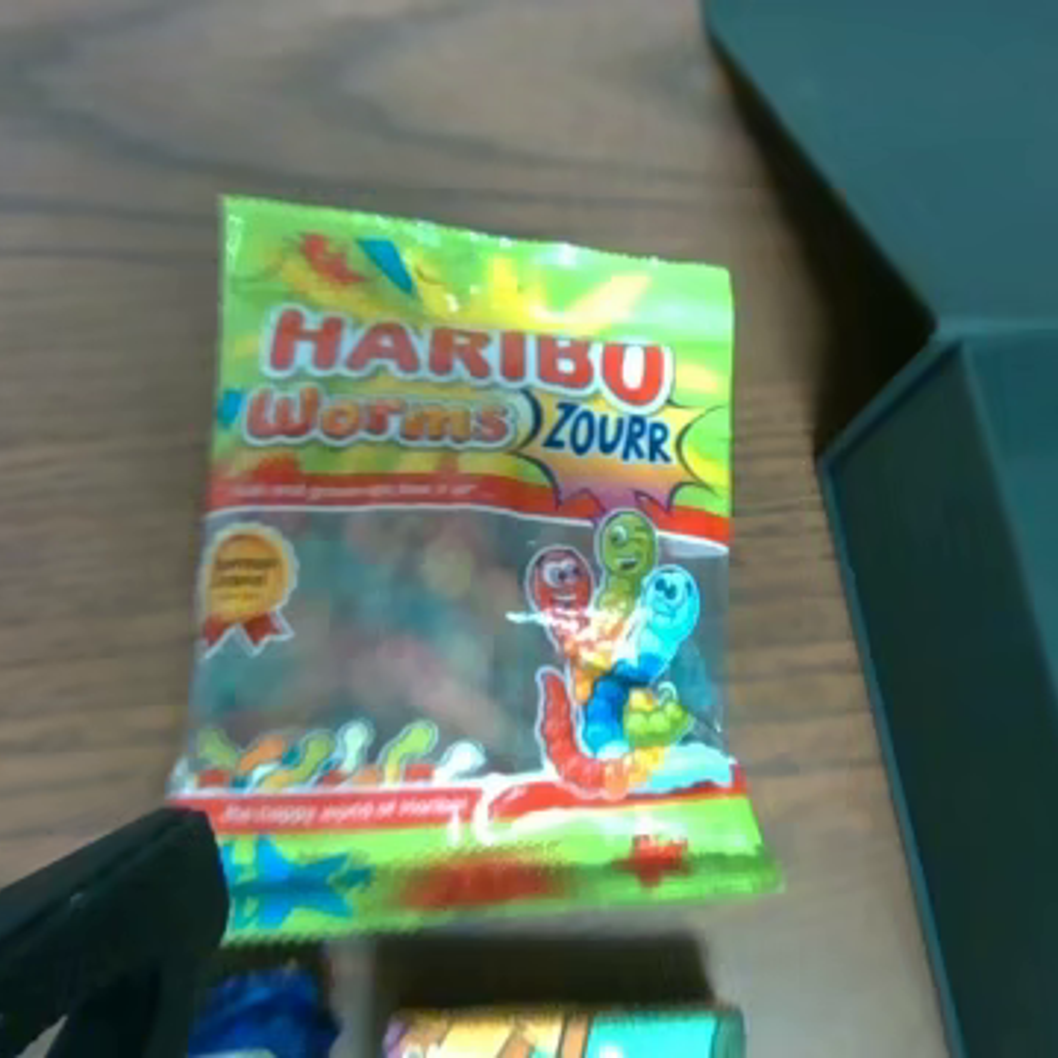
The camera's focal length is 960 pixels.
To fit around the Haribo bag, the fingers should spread 132 mm.
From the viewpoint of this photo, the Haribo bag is 219 mm away.
